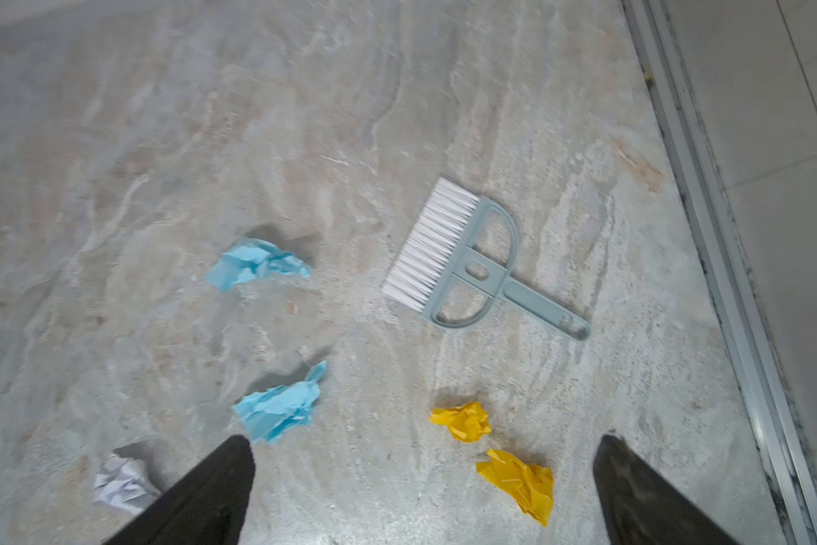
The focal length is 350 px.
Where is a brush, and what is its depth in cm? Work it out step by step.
Location: (452, 254)
Opposite edges: (409, 233), (589, 329)
Span in the image = sqrt((589 - 409)**2 + (329 - 233)**2) = 204 px
Physical span ~ 16.4 cm
Distance = focal length * physical span / span in the image = 350 * 16.4 / 204 = 28.1 cm
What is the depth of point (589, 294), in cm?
28.9
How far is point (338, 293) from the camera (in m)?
0.304
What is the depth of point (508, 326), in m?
0.292
